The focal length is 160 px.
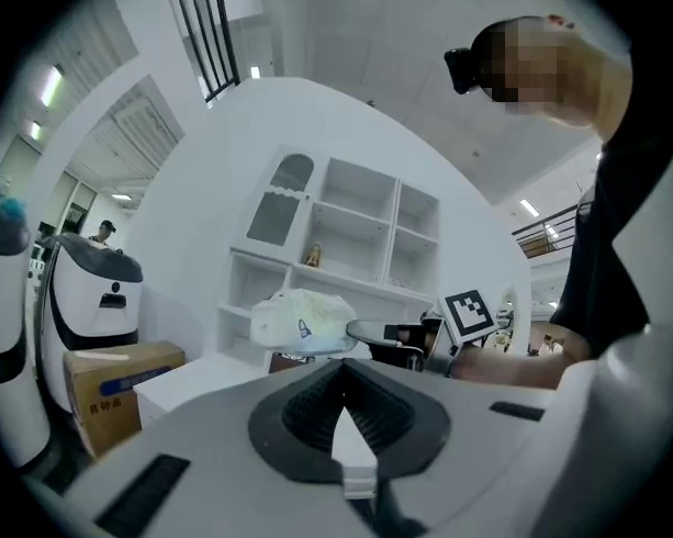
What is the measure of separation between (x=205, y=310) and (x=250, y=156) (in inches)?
44.67

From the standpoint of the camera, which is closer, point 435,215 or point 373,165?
point 435,215

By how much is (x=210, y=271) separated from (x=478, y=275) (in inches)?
74.38

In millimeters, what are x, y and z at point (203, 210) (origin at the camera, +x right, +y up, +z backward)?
(-907, 408, -929)

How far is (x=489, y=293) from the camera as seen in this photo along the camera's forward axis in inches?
41.55

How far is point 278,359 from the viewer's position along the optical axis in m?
0.664

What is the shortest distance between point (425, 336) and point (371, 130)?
176.3 cm

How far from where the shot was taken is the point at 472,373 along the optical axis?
5.50 inches

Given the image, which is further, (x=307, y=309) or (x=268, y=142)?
(x=268, y=142)

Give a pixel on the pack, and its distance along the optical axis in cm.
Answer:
(304, 320), 19.3 cm

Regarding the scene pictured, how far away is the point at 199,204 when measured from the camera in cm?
93.3

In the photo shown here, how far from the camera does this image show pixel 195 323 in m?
0.783

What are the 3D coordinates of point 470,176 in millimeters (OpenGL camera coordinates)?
(3412, 2413, -3240)

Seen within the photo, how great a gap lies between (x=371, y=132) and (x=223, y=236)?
1.502m

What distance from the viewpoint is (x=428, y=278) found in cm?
80.1

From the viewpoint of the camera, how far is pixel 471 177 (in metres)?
3.235

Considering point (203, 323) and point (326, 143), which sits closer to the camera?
point (203, 323)

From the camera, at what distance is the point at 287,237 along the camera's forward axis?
690mm
